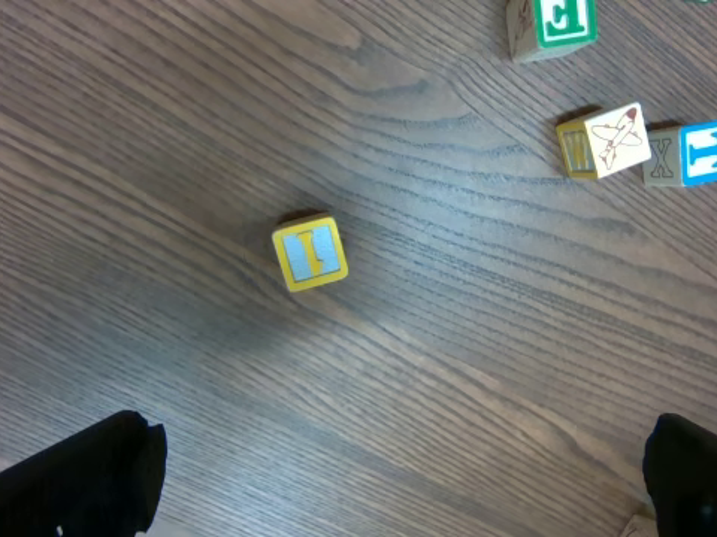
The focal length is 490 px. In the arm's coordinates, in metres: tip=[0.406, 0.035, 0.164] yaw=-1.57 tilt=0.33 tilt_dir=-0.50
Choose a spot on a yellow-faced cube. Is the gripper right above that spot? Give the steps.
Yellow-faced cube: pixel (306, 243)
Where the gripper would land: (334, 280)
Gap right in the picture: about -0.014 m
Gap up in the picture: about 0.024 m
Picture right, in the arm's axes = (cos(yaw), sin(yaw)) = (cos(-1.57), sin(-1.57)) = (0.001, -1.000)
Picture up, in the arm's axes = (-sin(yaw), cos(yaw)) = (1.000, 0.001)
Move = gap right * picture right + gap up * picture up = -0.014 * (0.001, -1.000) + 0.024 * (1.000, 0.001) = (0.024, 0.014) m
Goal = tip + move = (0.406, 0.035) + (0.024, 0.014) = (0.430, 0.049) m
Length of the move = sqrt(0.024^2 + 0.014^2) = 0.028 m
Lined up (within 0.02 m)? 0.028 >= 0.02, so no
